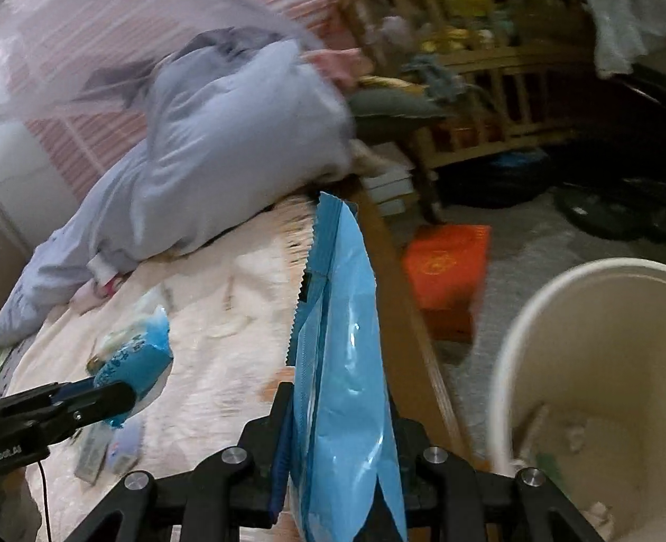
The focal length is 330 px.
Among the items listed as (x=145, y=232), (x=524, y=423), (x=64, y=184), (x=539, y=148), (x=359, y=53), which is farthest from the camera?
(x=64, y=184)

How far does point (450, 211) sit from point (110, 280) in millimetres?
1053

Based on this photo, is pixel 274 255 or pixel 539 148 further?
pixel 539 148

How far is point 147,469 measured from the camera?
21.7cm

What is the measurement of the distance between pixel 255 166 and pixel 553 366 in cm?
39.4

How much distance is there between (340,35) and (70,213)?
5.904 ft

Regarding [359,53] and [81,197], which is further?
[81,197]

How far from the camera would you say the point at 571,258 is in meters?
0.758

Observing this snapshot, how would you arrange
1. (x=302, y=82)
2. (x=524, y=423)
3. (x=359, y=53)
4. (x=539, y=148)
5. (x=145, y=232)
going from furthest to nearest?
(x=539, y=148), (x=145, y=232), (x=359, y=53), (x=302, y=82), (x=524, y=423)

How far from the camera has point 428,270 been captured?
0.776m

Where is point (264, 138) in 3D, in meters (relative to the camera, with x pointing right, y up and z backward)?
(-0.080, 0.160, -0.362)

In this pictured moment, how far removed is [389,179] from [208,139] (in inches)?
31.44

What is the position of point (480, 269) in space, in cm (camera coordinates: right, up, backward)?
(35.0, 1.0, -72.1)

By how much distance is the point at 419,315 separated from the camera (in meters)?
0.254

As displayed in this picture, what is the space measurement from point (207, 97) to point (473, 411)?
2.473 ft

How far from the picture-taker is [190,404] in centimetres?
25.5

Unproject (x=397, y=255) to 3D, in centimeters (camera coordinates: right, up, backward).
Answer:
(6.4, 1.6, -32.1)

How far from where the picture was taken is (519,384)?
203mm

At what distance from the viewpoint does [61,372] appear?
487 millimetres

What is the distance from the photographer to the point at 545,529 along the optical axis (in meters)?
0.041

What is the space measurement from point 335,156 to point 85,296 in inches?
25.38

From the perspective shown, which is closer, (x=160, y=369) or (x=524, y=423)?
(x=160, y=369)

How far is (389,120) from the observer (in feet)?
1.491
